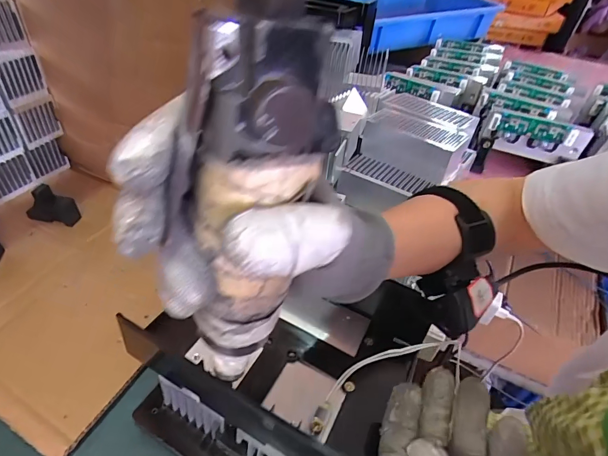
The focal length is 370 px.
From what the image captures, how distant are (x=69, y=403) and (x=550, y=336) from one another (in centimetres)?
78.1

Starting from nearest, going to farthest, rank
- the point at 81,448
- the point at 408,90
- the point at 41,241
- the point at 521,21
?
the point at 81,448 < the point at 41,241 < the point at 408,90 < the point at 521,21

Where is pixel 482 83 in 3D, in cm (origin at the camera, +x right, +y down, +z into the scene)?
(31.4, -25.9, 69.7)

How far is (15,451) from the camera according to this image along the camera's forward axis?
257 millimetres

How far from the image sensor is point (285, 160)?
11.3 cm

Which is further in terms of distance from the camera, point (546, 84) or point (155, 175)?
point (546, 84)

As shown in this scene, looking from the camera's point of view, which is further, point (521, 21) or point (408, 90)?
point (521, 21)

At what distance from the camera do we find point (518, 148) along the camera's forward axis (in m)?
0.586

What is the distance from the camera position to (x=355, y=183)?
0.492 metres

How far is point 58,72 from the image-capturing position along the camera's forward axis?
17.48 inches

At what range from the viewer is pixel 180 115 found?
11.5 centimetres

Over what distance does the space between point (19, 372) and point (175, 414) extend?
0.500 feet

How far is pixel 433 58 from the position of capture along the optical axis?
75.9 centimetres

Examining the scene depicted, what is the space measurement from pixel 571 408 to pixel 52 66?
611 millimetres

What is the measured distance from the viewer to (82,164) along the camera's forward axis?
53.0cm

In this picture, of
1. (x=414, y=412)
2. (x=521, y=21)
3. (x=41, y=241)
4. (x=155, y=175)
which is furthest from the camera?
(x=521, y=21)

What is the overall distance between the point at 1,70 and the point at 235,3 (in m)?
0.488

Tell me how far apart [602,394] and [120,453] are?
0.320 metres

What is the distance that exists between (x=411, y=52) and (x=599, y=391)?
900mm

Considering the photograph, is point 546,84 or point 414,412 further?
point 546,84

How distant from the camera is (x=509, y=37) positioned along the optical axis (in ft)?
3.714

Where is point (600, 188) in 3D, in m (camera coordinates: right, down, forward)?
(0.193, -0.026, 0.264)

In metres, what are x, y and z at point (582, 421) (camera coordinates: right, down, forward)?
(0.150, 0.106, 0.218)
